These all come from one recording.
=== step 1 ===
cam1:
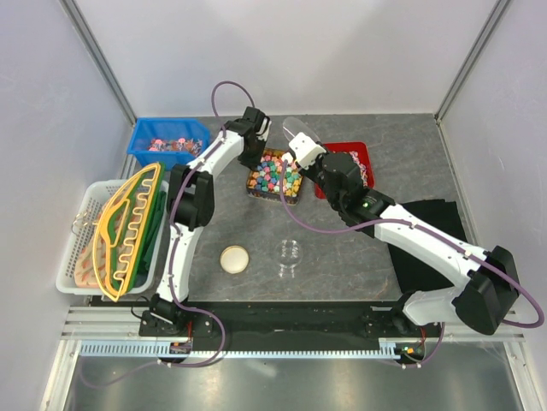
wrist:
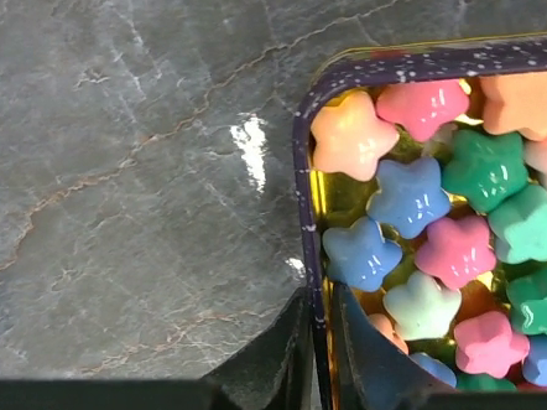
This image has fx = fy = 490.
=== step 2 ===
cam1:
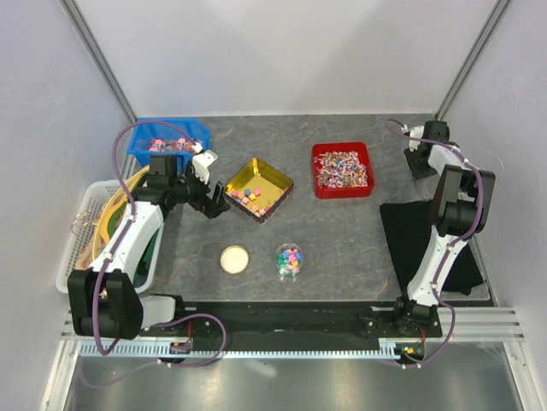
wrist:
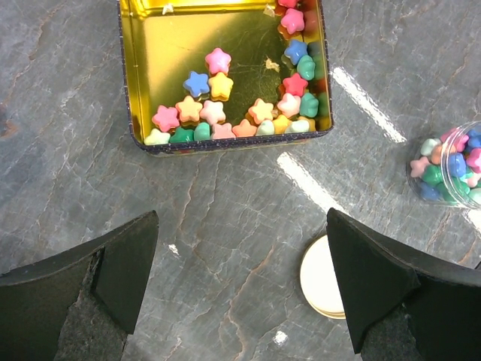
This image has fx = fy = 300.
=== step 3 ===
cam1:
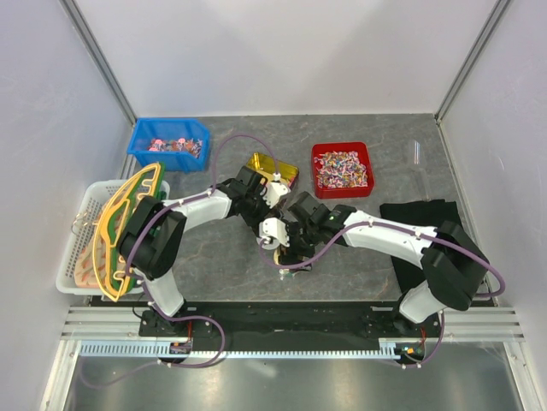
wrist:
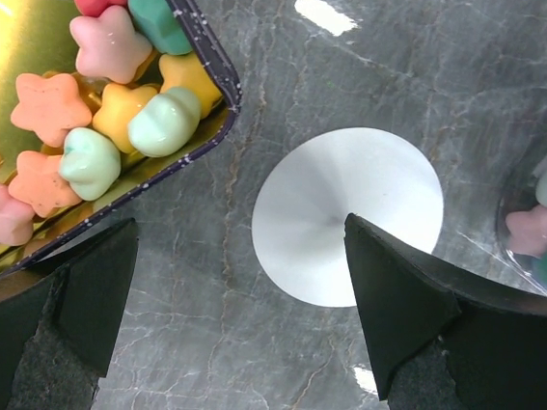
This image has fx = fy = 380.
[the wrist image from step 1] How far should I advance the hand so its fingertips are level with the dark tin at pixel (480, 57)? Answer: 0.012 m
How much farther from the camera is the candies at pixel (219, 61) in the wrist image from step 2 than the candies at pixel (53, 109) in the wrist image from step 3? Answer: 0.159 m
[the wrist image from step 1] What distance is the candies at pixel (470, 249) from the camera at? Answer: 0.138 m
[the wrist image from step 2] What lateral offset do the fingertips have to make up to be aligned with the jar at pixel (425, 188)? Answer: 0.189 m to the right
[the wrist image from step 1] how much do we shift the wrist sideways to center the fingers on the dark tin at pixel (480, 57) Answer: 0.033 m to the right
